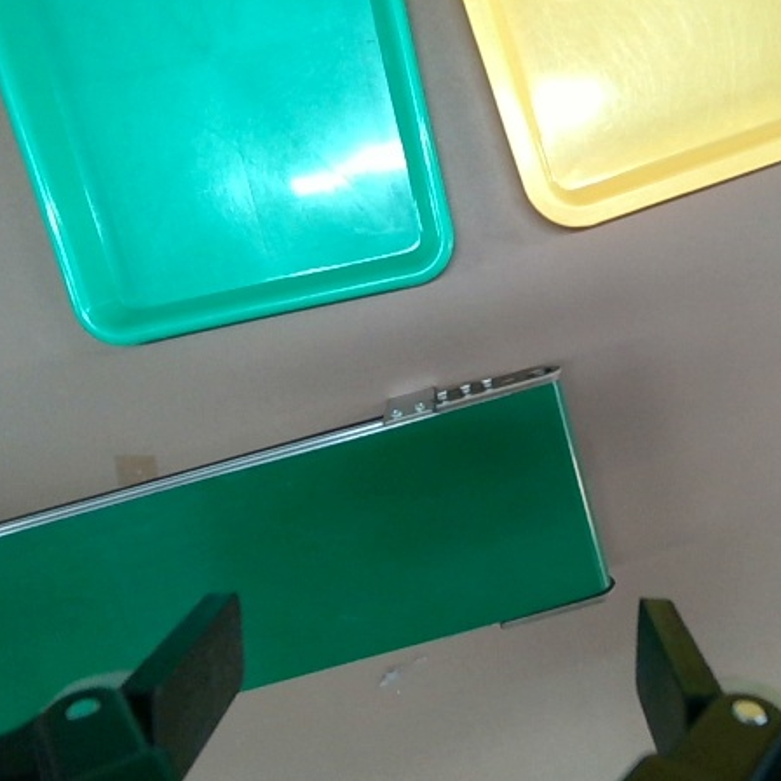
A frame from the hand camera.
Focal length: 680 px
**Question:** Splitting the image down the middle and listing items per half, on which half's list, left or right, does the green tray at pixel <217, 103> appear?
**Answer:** Left

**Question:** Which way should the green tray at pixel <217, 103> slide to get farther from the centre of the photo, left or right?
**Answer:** Left

